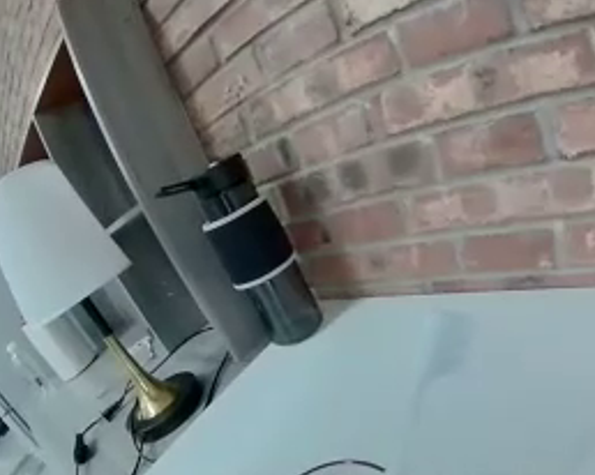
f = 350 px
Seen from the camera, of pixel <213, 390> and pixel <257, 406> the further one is pixel <213, 390>.
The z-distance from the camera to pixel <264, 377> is 0.43 meters.
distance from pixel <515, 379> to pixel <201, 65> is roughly 0.56 meters
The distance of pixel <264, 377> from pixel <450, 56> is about 0.42 meters.
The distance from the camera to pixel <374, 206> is 0.43 meters.
